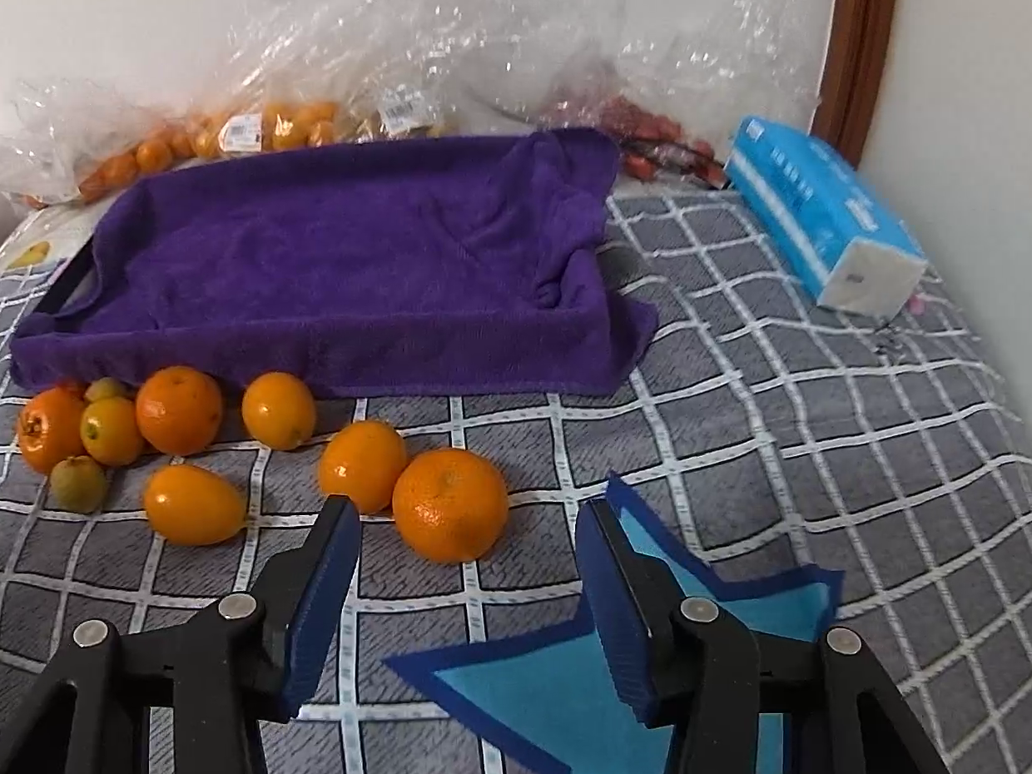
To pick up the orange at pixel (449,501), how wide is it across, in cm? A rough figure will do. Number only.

4

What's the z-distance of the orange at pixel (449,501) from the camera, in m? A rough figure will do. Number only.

0.16

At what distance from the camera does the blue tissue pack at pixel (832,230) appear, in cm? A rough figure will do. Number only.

23

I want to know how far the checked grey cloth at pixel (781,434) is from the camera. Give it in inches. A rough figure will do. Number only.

8

